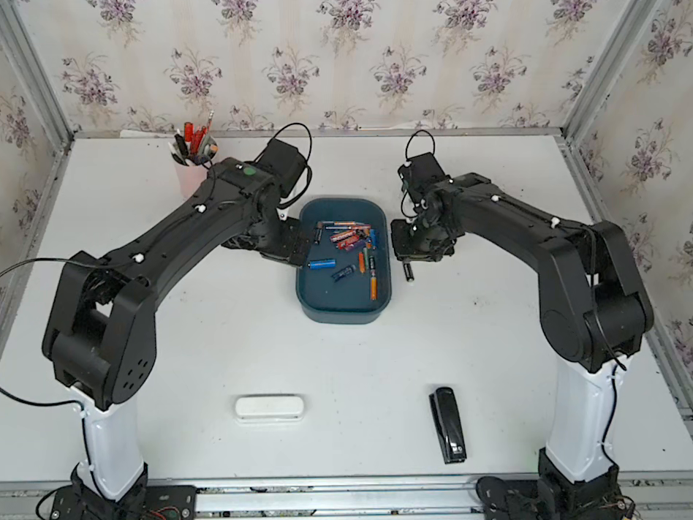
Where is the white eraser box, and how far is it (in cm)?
(260, 407), 80.9 cm
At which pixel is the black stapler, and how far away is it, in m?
(447, 417), 0.807 m
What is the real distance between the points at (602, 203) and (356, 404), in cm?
72.6
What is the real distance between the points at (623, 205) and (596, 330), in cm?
70.7
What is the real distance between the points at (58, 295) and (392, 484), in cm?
56.8
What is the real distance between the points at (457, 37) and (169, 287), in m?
0.830
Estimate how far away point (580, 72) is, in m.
1.158
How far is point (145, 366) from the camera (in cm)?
52.2
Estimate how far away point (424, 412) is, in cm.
84.0
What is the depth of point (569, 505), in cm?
65.5
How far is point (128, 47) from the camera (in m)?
1.100
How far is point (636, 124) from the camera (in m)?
1.070
